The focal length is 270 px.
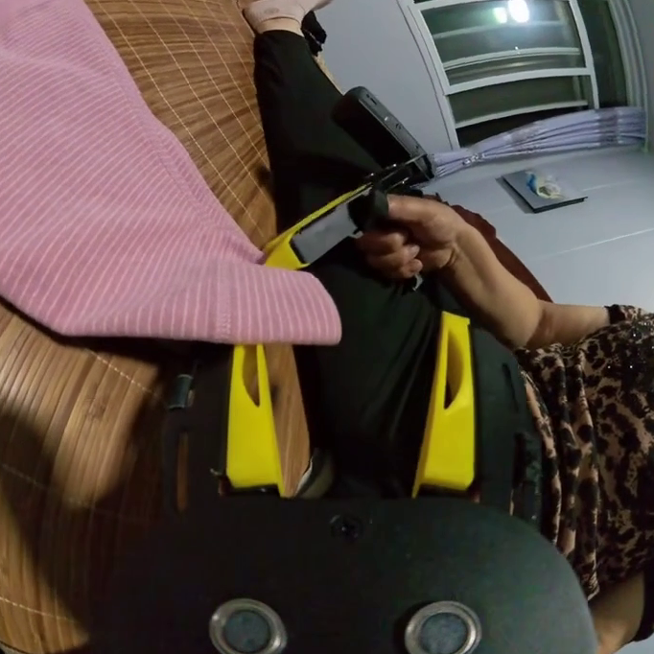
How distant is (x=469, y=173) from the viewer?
5.973ft

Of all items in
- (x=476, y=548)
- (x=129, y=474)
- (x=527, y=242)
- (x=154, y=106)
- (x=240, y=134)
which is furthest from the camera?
(x=527, y=242)

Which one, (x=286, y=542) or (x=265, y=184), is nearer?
(x=286, y=542)

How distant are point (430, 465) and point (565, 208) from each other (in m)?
2.169

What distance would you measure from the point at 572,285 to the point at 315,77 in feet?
4.946

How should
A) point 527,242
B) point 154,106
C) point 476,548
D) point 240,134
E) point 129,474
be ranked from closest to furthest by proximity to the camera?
point 476,548
point 129,474
point 154,106
point 240,134
point 527,242

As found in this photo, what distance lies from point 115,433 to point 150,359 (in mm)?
48

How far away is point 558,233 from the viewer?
1.232 metres

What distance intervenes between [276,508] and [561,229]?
1.996 m

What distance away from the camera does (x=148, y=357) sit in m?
0.141

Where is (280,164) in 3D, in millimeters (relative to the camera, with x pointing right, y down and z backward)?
(-64, -213, -318)

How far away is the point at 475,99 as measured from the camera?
1.458 m

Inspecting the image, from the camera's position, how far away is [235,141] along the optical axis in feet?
0.850

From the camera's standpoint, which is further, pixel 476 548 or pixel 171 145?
pixel 171 145

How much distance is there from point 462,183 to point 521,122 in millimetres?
826

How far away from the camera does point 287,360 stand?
0.906 feet

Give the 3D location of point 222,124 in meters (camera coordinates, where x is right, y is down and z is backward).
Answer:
(-0.120, -0.223, -0.240)

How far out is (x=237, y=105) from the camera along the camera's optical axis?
269 millimetres

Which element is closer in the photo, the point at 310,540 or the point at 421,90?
the point at 310,540

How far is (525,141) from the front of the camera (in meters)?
1.449

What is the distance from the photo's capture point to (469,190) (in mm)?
1797

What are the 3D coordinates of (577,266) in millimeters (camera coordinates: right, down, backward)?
(1389, -331, -1078)

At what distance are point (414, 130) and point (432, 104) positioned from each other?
0.253 metres
